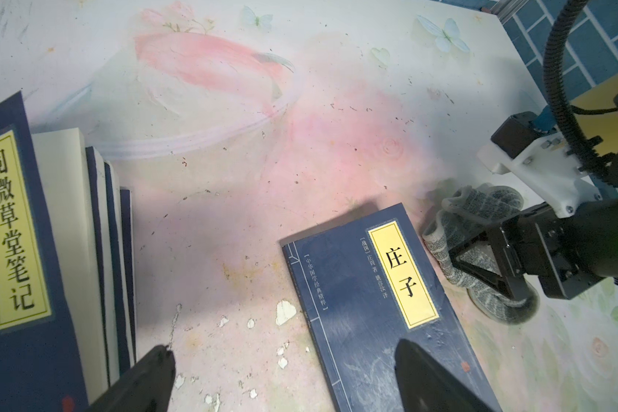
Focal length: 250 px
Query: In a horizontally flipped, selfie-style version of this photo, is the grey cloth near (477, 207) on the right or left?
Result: left
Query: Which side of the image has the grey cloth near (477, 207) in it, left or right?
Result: right
